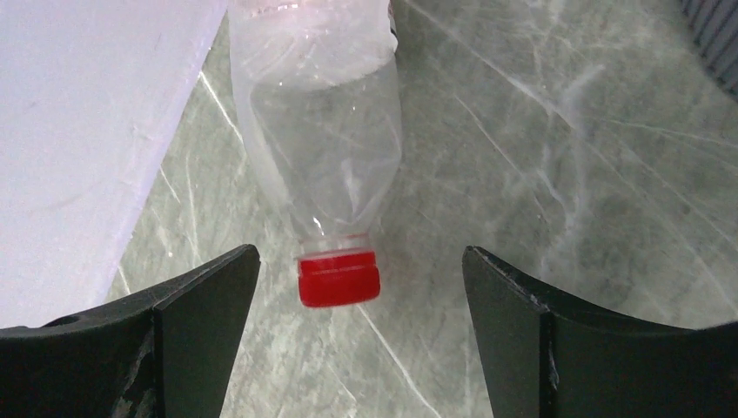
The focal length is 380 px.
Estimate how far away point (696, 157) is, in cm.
12.1
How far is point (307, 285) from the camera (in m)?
0.138
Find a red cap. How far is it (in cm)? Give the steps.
Pixel: (339, 278)
Endpoints: (298, 284), (379, 275)
Apparent size = √((379 - 298)² + (284 - 275)²) = 81 px
Real size ≈ 3.0 cm
Depth = focal length × real size / apparent size = 380 × 3.0 / 81 = 14.1 cm
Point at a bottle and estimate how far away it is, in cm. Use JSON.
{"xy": [313, 70], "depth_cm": 14.3}
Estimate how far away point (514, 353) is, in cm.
9.6
